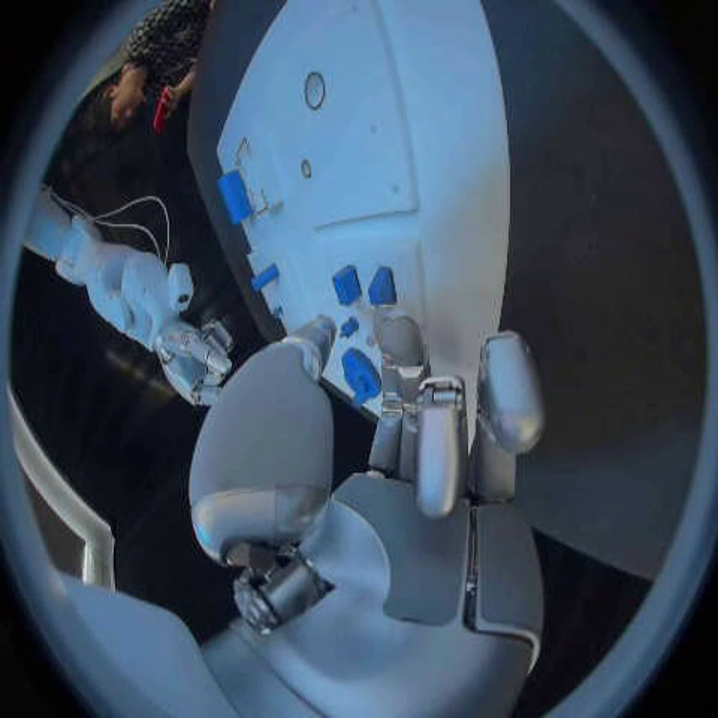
1. If I'm looking through this camera, how far away is pixel (394, 171)? A rough figure will do. Tell me briefly.
Approximately 9 centimeters.
2. What's the camera depth reading for pixel (361, 130)? A rough figure will do. Answer in a sentence.
The depth is 9 centimeters.
3. Checking: how far is pixel (501, 186) from my camera right now? A rough figure will do. Tell me briefly.
Depth: 7 centimeters.
4. Pixel (506, 174) or pixel (180, 299), which one's closer? Answer in a sentence.
It's pixel (506, 174).
5. Give me the depth of pixel (491, 265). A rough figure will do. Tell me briefly.
9 centimeters or so.
